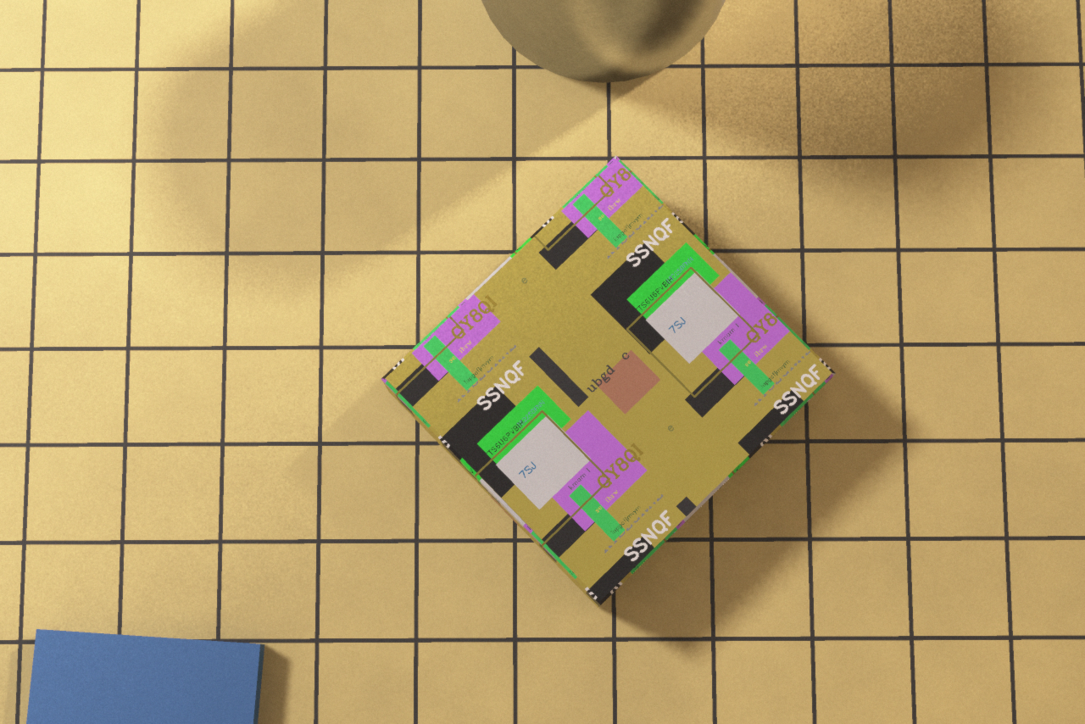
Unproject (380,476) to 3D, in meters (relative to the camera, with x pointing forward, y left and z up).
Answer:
(0.510, 0.044, -0.031)

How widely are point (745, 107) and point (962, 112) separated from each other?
2.38 inches

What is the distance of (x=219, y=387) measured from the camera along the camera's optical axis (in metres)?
0.514

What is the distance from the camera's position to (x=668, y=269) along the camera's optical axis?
491 mm

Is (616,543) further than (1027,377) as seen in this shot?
No

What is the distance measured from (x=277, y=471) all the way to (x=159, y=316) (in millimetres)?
54

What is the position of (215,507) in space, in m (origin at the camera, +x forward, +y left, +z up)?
(0.509, 0.088, -0.039)

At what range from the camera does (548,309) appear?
49.0cm

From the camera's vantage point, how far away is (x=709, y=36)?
529 mm

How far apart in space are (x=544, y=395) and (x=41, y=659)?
0.150 meters

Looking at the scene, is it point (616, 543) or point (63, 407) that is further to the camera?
point (63, 407)

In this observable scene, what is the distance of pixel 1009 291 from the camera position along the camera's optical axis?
0.517 m

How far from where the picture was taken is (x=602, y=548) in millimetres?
480

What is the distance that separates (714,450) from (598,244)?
0.202 feet

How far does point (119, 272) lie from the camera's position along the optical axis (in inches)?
20.44

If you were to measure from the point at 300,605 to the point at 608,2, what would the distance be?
179mm

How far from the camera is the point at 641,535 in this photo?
480 millimetres

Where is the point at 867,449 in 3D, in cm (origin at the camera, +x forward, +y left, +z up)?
(51.1, -8.8, -2.4)

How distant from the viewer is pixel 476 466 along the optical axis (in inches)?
19.03

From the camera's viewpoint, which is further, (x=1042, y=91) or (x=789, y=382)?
(x=1042, y=91)
